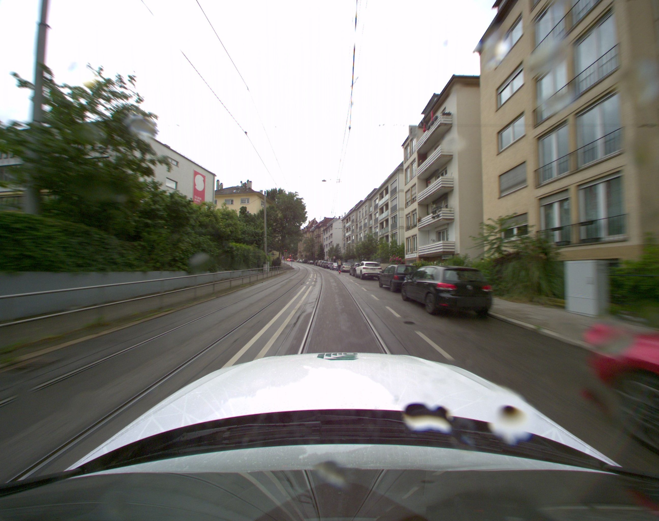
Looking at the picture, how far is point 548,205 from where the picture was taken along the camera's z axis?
1138 centimetres

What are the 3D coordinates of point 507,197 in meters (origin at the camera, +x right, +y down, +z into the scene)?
(10.51, -3.67, 14.95)

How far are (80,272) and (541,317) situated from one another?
13356mm

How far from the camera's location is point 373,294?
36.3 ft

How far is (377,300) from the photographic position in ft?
30.8

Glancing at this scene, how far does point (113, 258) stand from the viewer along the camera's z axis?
8864 millimetres

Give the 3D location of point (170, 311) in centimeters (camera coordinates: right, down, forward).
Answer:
(-497, 157, 748)

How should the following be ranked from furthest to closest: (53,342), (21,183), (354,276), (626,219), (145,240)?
(354,276)
(145,240)
(626,219)
(21,183)
(53,342)

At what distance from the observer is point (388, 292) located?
475 inches

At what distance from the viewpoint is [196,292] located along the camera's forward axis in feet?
37.9

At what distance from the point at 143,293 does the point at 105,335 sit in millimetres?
5778

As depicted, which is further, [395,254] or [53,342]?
[395,254]

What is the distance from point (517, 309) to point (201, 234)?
1775 cm

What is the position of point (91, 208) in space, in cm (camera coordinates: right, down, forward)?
(-828, -168, 842)

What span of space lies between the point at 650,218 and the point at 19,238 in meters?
17.8

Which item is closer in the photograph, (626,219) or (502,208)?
(626,219)

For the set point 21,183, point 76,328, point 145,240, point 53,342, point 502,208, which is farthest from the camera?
point 502,208

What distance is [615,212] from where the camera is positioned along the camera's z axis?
859cm

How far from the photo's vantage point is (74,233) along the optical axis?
7.62 metres

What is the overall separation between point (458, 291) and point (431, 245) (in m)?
17.1

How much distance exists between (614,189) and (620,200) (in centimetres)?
68

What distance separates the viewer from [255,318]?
675 cm

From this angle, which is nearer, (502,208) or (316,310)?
(316,310)
